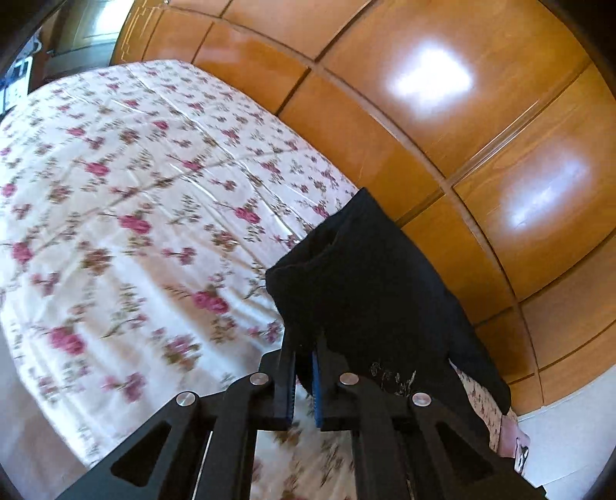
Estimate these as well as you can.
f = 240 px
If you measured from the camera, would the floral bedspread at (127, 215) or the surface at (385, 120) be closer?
the floral bedspread at (127, 215)
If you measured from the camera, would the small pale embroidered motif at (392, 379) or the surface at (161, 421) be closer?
the surface at (161, 421)
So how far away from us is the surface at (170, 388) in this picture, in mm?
about 131 mm
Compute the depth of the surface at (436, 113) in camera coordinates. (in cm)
about 34.1 cm
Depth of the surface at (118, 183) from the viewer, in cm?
about 17.4 cm
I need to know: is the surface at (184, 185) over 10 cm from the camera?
yes
